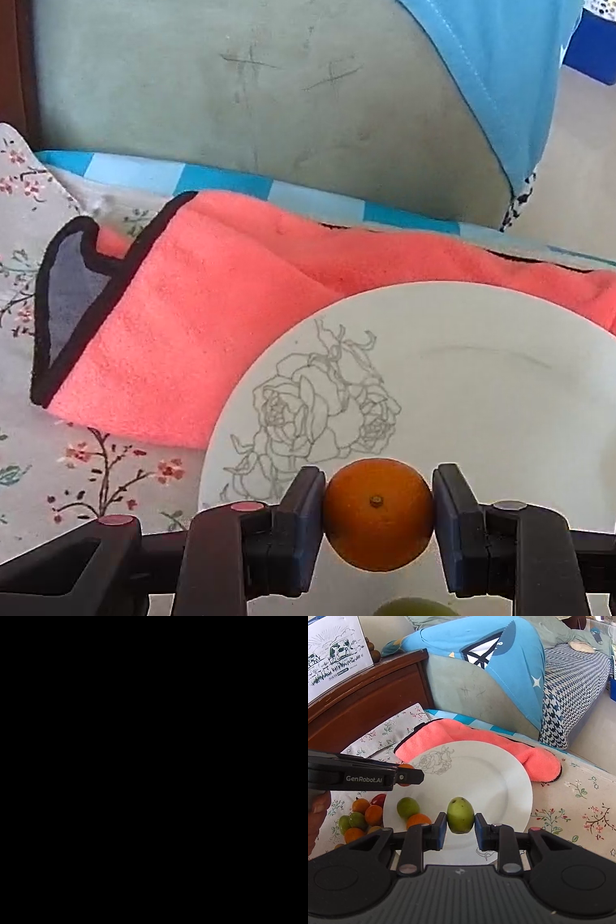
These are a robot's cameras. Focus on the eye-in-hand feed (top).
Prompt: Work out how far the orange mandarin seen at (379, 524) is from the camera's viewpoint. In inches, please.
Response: From the viewpoint of this photo, the orange mandarin seen at (379, 524) is 5.3 inches away.

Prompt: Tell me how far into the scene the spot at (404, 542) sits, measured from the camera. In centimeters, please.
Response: Along the camera's viewing axis, the spot at (404, 542) is 13.3 centimeters out.

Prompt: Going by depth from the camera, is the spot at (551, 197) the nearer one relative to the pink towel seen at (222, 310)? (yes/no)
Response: No

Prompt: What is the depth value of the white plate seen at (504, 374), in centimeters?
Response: From the viewpoint of this photo, the white plate seen at (504, 374) is 23.7 centimeters away.

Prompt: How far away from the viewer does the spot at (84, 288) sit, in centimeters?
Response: From the lens, the spot at (84, 288) is about 24.7 centimeters away.

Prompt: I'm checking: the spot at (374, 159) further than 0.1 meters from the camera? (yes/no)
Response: Yes

